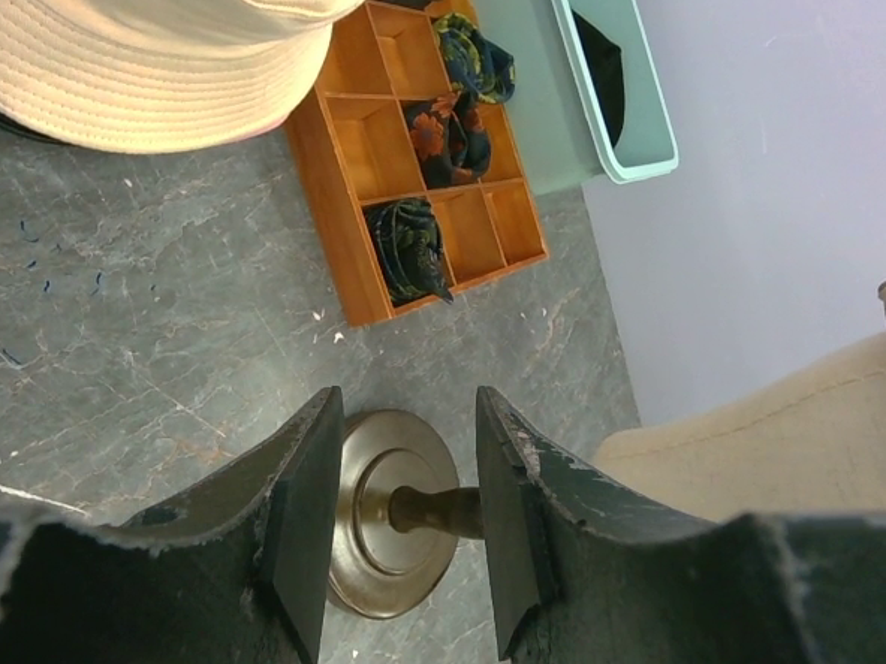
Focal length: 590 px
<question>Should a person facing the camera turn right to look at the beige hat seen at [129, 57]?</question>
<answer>yes</answer>
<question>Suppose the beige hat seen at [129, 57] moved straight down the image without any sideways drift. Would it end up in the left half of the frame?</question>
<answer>yes</answer>
